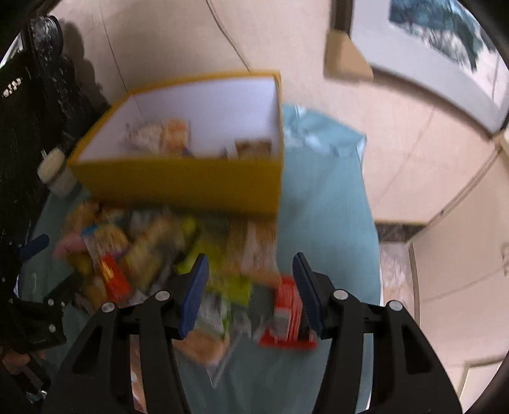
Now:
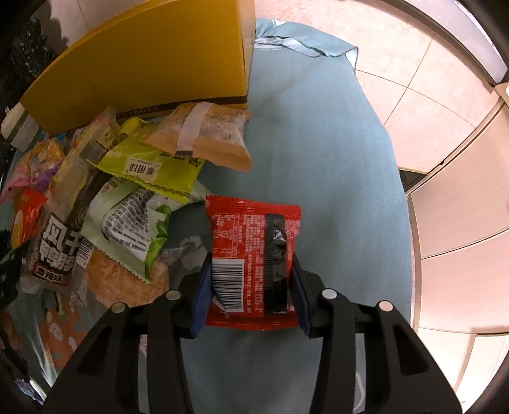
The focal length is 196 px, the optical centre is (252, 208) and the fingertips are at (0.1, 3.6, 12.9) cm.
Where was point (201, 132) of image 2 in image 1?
[254, 261]
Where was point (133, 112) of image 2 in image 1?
[186, 209]
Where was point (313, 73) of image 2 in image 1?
[326, 179]
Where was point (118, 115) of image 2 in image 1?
[172, 209]
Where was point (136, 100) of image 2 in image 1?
[191, 204]
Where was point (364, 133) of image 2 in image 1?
[359, 238]
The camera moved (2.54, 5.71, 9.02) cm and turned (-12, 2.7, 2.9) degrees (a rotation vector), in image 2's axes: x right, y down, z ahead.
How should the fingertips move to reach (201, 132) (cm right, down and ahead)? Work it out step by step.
Match in image 1: (254, 261)
Lens distortion: too large to triangulate
Depth by eye ≈ 10.7 cm
Right of the camera ≈ -3.0 cm
Down from the camera ≈ -4.5 cm
From the fingertips = (right, down, depth) - fingertips = (-3.0, -4.5, 10.7) - (0.1, 3.6, 12.9) = (-3.1, -8.1, -2.2) cm
Is that point where the fingertips would close? no
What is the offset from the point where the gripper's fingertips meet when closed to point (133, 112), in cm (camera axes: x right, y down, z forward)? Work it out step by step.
Match in image 1: (186, 209)
Lens distortion: too large to triangulate
Depth by eye ≈ 16.6 cm
Right of the camera ≈ -13.0 cm
Down from the camera ≈ -10.4 cm
From the fingertips = (right, down, depth) - fingertips = (-13.0, -10.4, 16.6) - (0.1, 3.6, 12.9) = (-13.1, -14.0, 3.7) cm
Is that point where the fingertips would close? no
